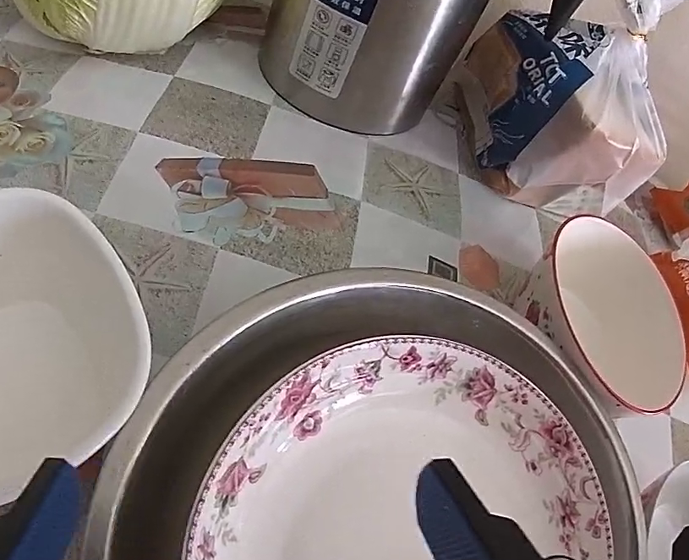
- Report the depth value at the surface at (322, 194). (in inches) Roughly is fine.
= 11
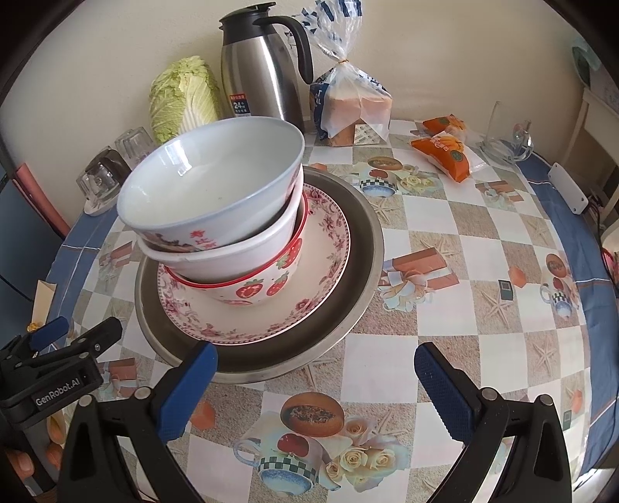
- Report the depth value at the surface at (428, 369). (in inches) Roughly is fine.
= 4
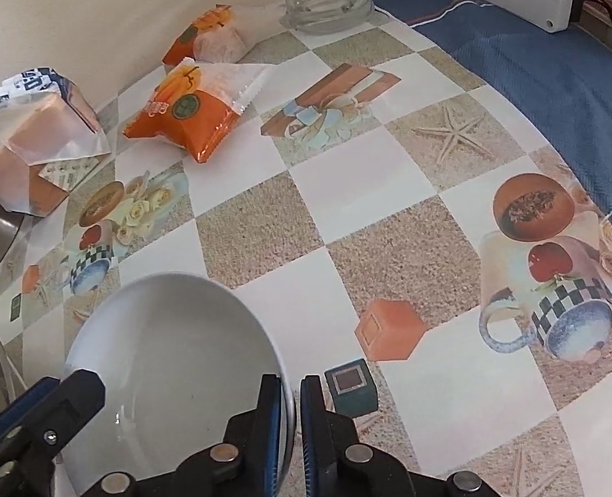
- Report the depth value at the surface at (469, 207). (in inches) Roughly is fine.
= 7
